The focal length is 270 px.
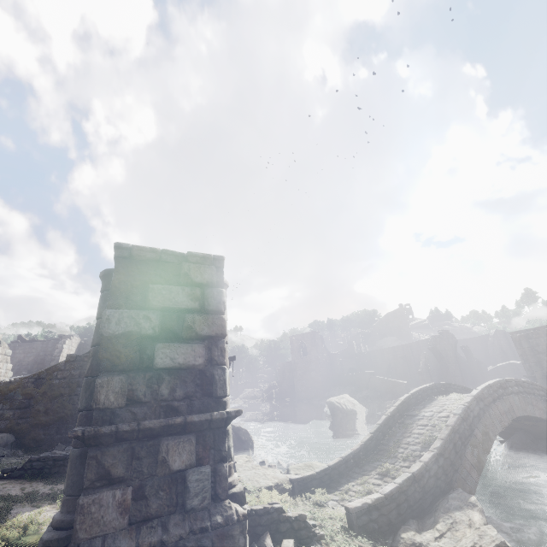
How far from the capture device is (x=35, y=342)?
3008 centimetres

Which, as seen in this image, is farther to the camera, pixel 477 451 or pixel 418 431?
pixel 418 431

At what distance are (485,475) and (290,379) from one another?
131 ft

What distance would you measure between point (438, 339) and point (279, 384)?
31.0 m

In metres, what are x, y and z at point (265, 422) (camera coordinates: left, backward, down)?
(1.20, -40.31, 21.98)

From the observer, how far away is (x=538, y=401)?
13.7 meters

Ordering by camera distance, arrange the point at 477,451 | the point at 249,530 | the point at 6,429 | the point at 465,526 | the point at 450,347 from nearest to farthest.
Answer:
the point at 249,530, the point at 465,526, the point at 477,451, the point at 6,429, the point at 450,347

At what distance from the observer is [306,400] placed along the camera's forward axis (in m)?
46.4

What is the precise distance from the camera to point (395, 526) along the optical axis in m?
8.53

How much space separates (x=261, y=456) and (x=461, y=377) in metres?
29.6

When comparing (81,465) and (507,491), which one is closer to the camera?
(81,465)

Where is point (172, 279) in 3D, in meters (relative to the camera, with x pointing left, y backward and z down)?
(2.43, -6.55, 0.13)

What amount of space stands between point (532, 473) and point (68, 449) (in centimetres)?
2266

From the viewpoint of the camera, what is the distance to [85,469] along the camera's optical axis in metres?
5.08

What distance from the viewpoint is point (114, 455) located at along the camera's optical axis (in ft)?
16.1

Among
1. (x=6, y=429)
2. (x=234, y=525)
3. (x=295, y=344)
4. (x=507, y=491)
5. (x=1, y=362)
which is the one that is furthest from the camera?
(x=295, y=344)

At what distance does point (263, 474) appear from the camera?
40.6 ft

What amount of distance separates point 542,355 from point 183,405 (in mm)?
30133

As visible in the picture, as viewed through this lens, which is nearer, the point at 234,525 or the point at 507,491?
the point at 234,525

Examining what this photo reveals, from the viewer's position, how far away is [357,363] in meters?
53.8

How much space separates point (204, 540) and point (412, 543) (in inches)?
253

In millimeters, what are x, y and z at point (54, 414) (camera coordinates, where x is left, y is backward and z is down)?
(10639, -13273, 6865)

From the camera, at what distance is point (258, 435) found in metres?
30.9
